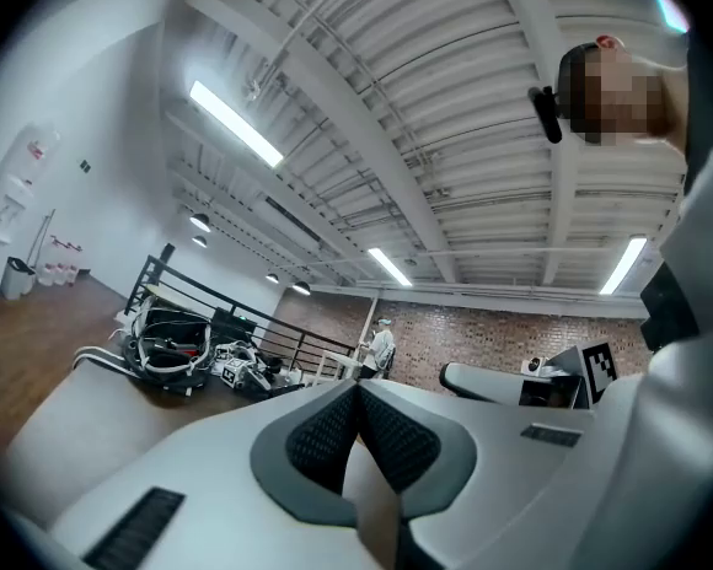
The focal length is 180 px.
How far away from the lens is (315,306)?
6.081m

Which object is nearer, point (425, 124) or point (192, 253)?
point (425, 124)

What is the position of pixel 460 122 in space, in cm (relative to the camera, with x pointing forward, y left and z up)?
(116.1, -91.2, 141.7)

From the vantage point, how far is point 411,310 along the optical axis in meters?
4.063

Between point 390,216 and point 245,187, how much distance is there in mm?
2960

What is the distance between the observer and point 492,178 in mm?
1513

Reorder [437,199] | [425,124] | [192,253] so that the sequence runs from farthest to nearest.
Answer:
[192,253] → [437,199] → [425,124]

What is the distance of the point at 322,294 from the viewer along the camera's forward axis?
6176 mm

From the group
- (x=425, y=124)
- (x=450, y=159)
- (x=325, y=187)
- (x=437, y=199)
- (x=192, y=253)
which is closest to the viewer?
(x=425, y=124)

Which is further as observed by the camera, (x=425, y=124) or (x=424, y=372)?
(x=424, y=372)

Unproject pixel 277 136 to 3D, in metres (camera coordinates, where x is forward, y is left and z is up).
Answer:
(1.885, 1.024, 1.913)

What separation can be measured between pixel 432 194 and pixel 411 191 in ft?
1.156

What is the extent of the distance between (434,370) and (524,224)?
2798mm

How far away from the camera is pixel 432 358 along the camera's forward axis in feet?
10.809

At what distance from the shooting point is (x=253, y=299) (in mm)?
5754

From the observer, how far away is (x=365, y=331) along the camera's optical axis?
14.535ft

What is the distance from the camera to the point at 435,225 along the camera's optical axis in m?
2.381

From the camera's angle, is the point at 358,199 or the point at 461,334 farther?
the point at 461,334

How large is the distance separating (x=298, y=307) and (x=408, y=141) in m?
5.811

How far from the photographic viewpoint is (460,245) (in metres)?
2.695

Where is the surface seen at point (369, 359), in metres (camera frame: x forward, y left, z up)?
(2.797, -0.203, -1.173)

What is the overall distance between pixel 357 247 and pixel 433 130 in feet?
9.218

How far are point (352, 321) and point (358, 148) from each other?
411.0 cm
